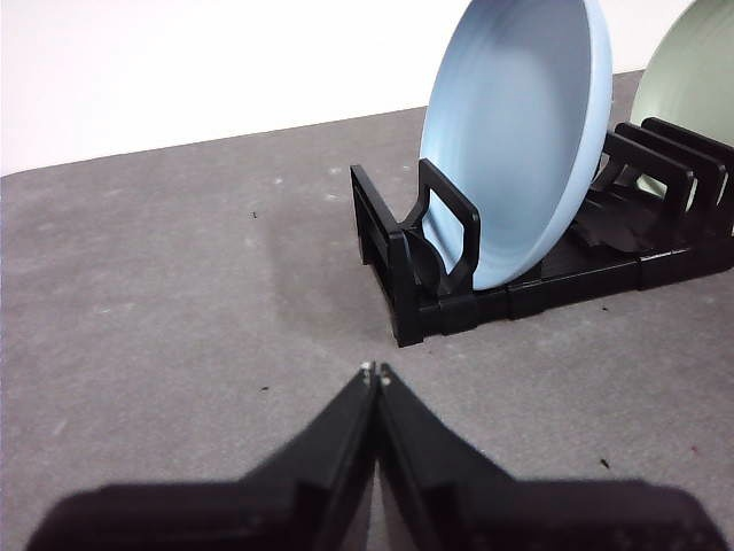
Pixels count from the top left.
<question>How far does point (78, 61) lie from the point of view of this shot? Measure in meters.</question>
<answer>0.663 meters.</answer>
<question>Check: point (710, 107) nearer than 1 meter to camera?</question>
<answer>Yes.</answer>
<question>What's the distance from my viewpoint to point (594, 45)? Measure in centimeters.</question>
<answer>24.6 centimeters.</answer>
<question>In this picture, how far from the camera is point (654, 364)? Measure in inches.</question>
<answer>11.5 inches.</answer>
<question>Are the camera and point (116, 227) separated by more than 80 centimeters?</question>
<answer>No.</answer>
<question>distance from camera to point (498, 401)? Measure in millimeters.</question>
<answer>282 millimeters.</answer>
